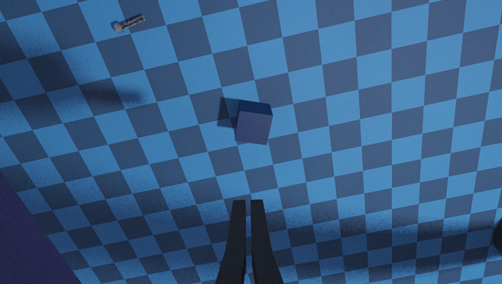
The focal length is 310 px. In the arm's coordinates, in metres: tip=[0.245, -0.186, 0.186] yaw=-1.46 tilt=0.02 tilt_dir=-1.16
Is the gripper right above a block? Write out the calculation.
Block: pixel (253, 122)
Going straight down, the gripper lands at: (243, 122)
Offset right in the image: about 0.008 m
Offset up in the image: about 0.000 m
Image right, in the arm's axes = (cos(yaw), sin(yaw)) = (cos(-1.46), sin(-1.46)) = (0.111, -0.994)
Image up, in the arm's axes = (-sin(yaw), cos(yaw)) = (0.994, 0.111)
Move = offset right * image right + offset up * image up = 0.008 * (0.111, -0.994) + 0.000 * (0.994, 0.111) = (0.001, -0.008) m
Target = tip + move = (0.245, -0.186) + (0.001, -0.008) = (0.246, -0.194) m
Length of the move = sqrt(0.001^2 + (-0.008)^2) = 0.008 m
Lined up (within 0.02 m)? 0.008 < 0.02, so yes
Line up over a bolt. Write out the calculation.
Bolt: pixel (128, 24)
Going straight down, the gripper lands at: (243, 122)
Offset right in the image: about -0.081 m
Offset up in the image: about 0.069 m
Image right, in the arm's axes = (cos(yaw), sin(yaw)) = (cos(-1.46), sin(-1.46)) = (0.111, -0.994)
Image up, in the arm's axes = (-sin(yaw), cos(yaw)) = (0.994, 0.111)
Move = offset right * image right + offset up * image up = -0.081 * (0.111, -0.994) + 0.069 * (0.994, 0.111) = (0.060, 0.088) m
Target = tip + move = (0.245, -0.186) + (0.060, 0.088) = (0.305, -0.098) m
Length of the move = sqrt(0.060^2 + 0.088^2) = 0.107 m
Lined up before the move (within 0.02 m)? 0.107 >= 0.02, so no
